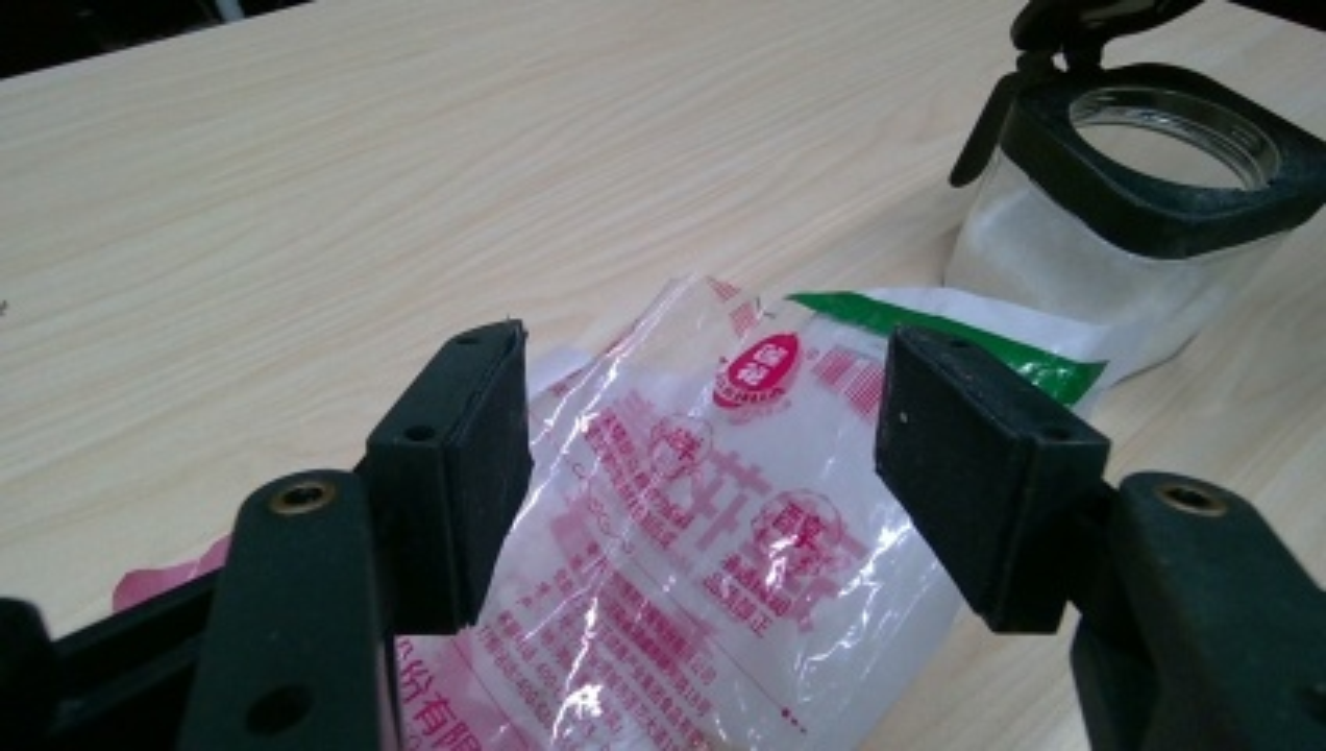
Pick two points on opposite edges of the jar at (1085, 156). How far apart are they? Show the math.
Real size ≈ 10.4 cm
Edges: (1004, 75), (1228, 299)
Apparent size = sqrt((1228 - 1004)^2 + (299 - 75)^2) = 317 px
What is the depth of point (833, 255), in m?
0.29
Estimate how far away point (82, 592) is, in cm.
19.5
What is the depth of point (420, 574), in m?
0.08
